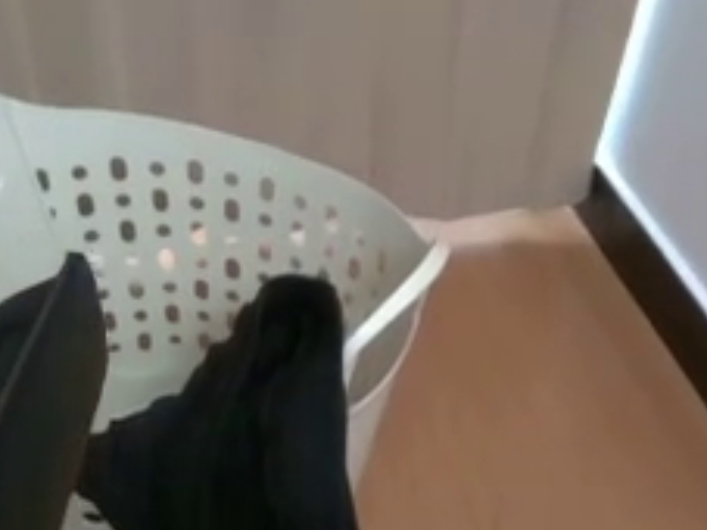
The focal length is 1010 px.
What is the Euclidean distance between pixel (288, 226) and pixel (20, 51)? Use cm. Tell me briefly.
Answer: distance from pixel (288, 226) to pixel (20, 51) is roughly 34.6 centimetres
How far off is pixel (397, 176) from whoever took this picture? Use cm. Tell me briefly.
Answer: The camera sees pixel (397, 176) at a depth of 126.1 centimetres.
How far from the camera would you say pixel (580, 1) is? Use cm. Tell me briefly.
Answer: The range from the camera to pixel (580, 1) is 116.4 centimetres.
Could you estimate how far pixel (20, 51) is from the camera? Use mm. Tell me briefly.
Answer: From the viewpoint of this photo, pixel (20, 51) is 1034 millimetres away.
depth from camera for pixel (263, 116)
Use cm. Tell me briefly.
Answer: The camera sees pixel (263, 116) at a depth of 115.6 centimetres.
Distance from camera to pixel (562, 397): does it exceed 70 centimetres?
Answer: Yes
